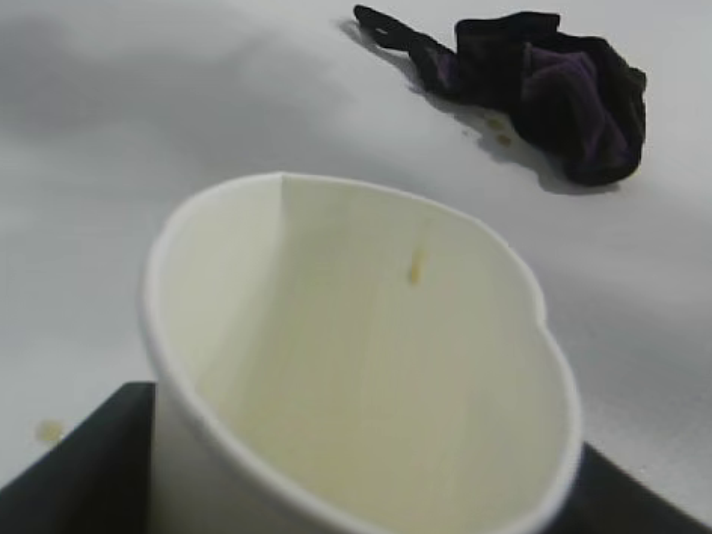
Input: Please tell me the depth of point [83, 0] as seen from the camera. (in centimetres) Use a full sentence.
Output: The distance from the camera to point [83, 0] is 34.3 centimetres.
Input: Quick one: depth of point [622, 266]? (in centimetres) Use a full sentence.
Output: The z-distance from the camera to point [622, 266] is 32.1 centimetres.
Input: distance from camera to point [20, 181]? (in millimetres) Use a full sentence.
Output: Relative to the camera, point [20, 181] sits at a depth of 262 millimetres.
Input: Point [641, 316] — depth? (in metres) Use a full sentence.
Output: Relative to the camera, point [641, 316] sits at a depth of 0.305 metres.
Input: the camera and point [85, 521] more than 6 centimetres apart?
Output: yes
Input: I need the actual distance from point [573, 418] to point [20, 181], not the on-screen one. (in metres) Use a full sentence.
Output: Point [573, 418] and point [20, 181] sit about 0.222 metres from each other.
